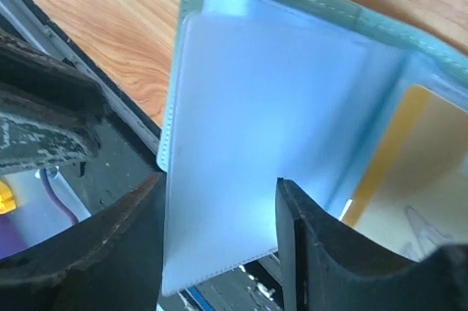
To reach the gold card, the hand has to go right.
From the lens, the gold card is about 11 centimeters away.
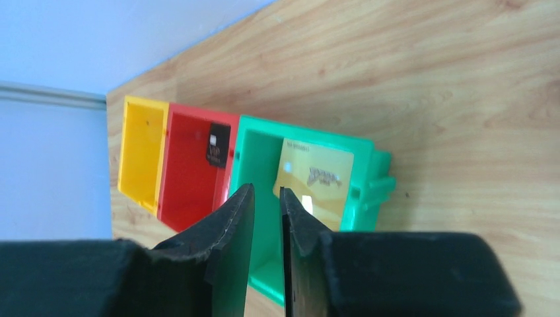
To reach the gold card, the hand has to go right.
From the lens, the green bin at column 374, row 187 is about 19 centimeters away.
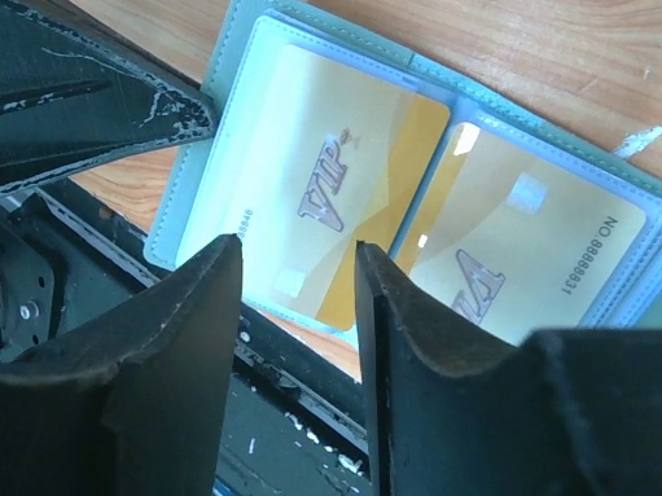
To reach the gold card at column 520, row 236, the hand has to go right.
From the lens, the gold card at column 520, row 236 is about 16 centimeters away.
